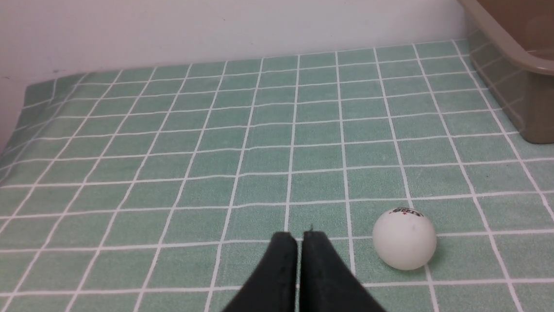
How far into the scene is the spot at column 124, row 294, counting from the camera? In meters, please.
~0.287 meters
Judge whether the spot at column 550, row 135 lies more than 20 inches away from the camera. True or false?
false
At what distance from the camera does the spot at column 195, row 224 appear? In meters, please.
~0.330 meters
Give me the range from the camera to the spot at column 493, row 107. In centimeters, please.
~41.5 centimeters
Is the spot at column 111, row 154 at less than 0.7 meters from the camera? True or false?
true
